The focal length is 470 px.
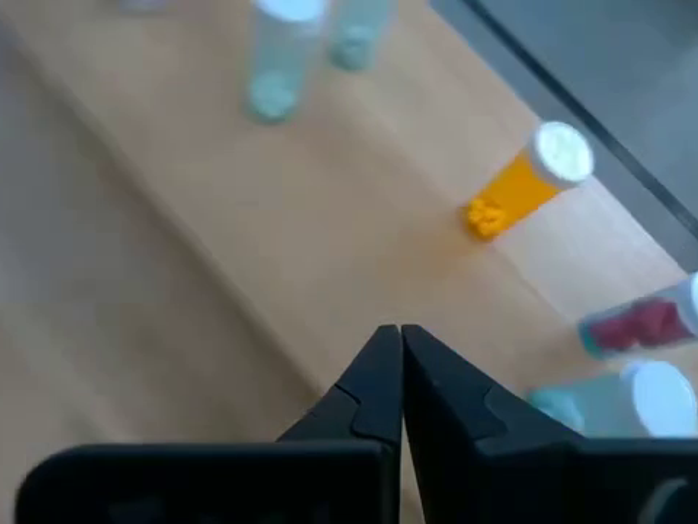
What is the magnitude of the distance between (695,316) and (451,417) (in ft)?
0.501

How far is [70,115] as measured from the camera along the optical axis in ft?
0.795

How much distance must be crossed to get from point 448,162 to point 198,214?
12.6 cm

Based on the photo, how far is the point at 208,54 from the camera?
0.222m

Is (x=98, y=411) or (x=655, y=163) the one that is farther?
(x=655, y=163)

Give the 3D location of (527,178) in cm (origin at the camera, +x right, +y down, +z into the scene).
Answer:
(7.0, -3.3, 18.4)

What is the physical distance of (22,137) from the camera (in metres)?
0.231

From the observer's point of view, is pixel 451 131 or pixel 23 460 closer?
pixel 23 460

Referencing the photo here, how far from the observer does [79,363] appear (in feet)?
0.670

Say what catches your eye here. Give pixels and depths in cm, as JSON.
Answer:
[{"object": "shelf", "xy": [325, 277], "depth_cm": 20.0}]

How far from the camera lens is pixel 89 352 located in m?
0.207

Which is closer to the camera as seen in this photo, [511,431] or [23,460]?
[511,431]

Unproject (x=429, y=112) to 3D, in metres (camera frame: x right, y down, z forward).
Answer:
(0.043, -0.079, 0.247)

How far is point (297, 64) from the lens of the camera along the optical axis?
189 millimetres

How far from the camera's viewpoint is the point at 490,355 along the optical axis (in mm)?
209

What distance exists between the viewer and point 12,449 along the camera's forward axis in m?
0.187

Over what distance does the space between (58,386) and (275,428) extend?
9.3 cm

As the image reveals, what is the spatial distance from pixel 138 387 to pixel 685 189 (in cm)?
162.9
